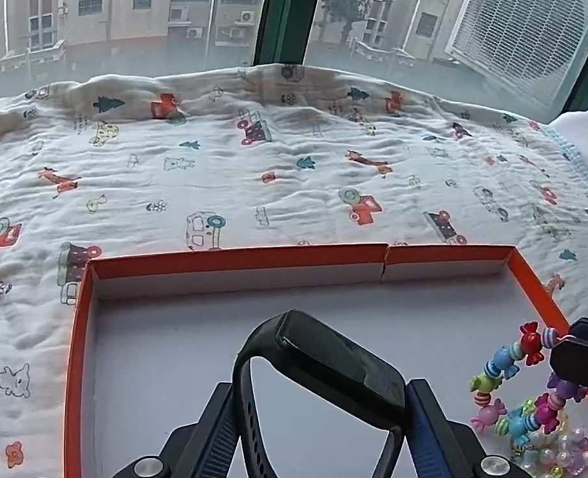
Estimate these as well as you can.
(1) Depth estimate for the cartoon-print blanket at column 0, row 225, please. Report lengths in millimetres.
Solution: 240 millimetres or so.
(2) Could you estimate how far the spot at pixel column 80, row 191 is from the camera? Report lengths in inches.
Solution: Approximately 10.9 inches.
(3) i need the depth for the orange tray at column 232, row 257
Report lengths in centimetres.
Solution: 22.6 centimetres or so.
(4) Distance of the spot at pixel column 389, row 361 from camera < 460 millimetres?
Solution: Yes
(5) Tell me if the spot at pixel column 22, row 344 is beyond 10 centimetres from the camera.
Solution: Yes
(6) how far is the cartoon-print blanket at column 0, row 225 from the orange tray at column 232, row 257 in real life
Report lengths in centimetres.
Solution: Close to 18.9 centimetres.
